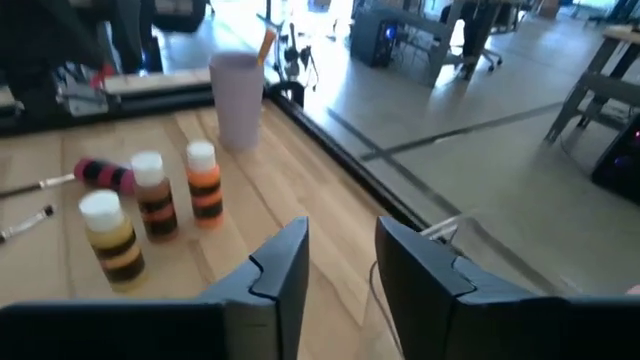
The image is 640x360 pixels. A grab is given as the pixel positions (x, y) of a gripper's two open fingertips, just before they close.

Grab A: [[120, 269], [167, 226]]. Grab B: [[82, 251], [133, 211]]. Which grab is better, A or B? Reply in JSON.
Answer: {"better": "B", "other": "misses"}

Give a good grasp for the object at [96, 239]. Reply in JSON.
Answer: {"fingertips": [[71, 244], [143, 218]]}

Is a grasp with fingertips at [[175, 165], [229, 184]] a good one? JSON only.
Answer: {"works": true}

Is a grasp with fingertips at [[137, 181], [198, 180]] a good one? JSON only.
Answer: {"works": false, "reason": "finger_hits_object"}

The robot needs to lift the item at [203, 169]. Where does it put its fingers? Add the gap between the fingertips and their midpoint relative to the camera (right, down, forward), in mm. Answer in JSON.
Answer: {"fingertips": [[175, 177], [229, 171]], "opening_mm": 54, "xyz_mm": [-122, -3, 343]}

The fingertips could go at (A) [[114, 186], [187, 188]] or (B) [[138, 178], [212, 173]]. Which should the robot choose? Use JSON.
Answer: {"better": "A", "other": "blocked"}

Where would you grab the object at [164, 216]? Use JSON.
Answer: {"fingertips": [[121, 193], [180, 180]]}

